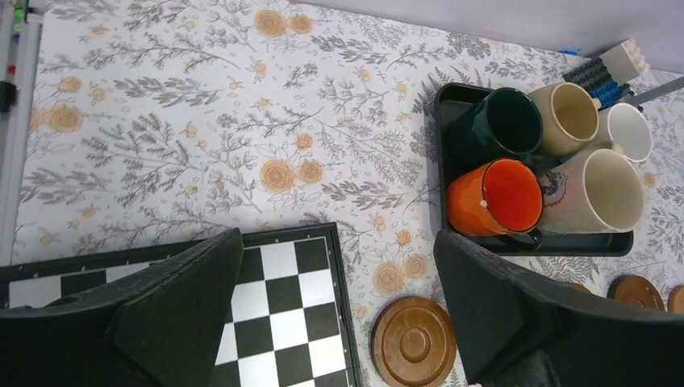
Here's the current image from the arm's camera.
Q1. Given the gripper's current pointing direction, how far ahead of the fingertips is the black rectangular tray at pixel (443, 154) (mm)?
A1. 275 millimetres

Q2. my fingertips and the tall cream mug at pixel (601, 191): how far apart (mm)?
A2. 407 millimetres

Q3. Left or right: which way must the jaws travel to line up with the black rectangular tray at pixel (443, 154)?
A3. Right

